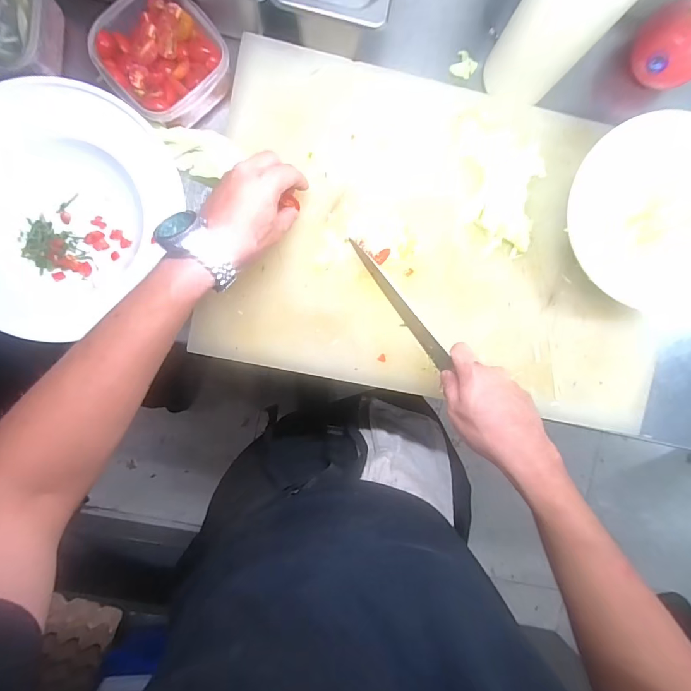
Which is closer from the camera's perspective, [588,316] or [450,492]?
[588,316]

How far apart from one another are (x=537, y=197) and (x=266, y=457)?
45.8cm

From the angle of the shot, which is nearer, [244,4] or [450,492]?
[244,4]

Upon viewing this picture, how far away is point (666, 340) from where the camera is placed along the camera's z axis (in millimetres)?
492

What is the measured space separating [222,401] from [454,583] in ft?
4.01

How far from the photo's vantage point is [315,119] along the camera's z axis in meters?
0.44

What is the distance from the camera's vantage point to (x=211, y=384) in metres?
1.37

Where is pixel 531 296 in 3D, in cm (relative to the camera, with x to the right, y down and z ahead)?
(22.0, -5.8, 47.3)

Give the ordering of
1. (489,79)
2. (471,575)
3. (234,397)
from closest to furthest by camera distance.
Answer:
(471,575) → (489,79) → (234,397)

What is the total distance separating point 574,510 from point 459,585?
0.14 metres

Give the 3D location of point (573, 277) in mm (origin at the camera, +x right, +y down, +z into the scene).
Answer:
(264, -79, 464)

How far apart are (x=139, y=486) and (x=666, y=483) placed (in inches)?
73.73

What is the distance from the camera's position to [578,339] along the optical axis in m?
0.48

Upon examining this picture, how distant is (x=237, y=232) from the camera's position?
0.35 metres

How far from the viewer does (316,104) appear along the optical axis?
0.43 metres

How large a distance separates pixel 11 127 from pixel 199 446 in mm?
1134

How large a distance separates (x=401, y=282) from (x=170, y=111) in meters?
0.30

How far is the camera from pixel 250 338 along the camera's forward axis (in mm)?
454

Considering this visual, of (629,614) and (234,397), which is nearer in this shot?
(629,614)

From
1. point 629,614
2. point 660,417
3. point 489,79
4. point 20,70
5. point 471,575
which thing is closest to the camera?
point 471,575

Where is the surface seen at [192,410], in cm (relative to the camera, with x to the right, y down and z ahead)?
(-52.2, 22.1, 136.7)

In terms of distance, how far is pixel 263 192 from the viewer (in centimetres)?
35.4

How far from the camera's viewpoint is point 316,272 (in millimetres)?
454
